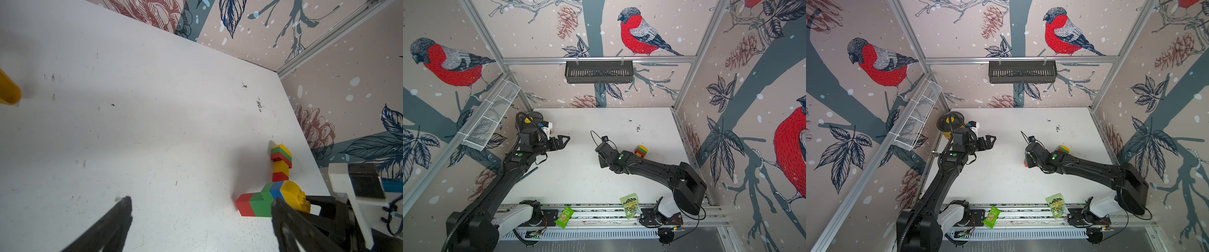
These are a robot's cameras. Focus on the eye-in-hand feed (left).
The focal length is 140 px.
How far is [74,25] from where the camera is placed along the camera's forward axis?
11.72 inches

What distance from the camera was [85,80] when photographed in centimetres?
27.0

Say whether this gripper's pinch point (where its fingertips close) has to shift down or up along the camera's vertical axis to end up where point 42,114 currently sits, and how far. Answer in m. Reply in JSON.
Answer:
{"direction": "up", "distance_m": 0.062}

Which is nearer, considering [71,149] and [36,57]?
[71,149]

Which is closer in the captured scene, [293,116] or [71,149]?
[71,149]

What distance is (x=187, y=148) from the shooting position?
32.8cm

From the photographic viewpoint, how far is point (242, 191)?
14.36 inches

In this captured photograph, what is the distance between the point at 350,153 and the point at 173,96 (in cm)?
75.2

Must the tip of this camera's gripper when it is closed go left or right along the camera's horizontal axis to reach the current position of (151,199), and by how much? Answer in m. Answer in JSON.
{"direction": "left", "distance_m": 0.088}

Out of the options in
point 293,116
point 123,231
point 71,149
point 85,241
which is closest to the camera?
point 85,241

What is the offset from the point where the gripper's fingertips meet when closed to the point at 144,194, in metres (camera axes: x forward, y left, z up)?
(0.155, 0.098, -0.068)

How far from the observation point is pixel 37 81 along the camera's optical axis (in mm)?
231

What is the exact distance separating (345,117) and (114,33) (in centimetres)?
88.3

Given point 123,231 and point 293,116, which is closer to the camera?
point 123,231

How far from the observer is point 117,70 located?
310 mm

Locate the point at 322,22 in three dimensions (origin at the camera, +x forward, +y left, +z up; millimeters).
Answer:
(595, -517, 395)

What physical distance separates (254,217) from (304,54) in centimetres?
77.7

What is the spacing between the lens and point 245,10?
481 millimetres

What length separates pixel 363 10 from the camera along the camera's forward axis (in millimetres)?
555

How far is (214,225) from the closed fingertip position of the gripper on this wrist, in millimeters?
250

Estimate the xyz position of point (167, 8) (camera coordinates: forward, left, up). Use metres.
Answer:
(0.419, 0.098, 0.317)

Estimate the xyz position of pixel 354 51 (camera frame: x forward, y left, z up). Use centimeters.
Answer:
(58.2, -63.6, 27.7)

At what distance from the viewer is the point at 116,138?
26.0cm

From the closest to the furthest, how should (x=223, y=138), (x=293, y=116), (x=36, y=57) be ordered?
(x=36, y=57) < (x=223, y=138) < (x=293, y=116)

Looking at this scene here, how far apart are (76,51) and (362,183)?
0.495 m

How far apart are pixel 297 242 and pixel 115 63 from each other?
386mm

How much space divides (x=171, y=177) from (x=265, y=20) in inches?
23.94
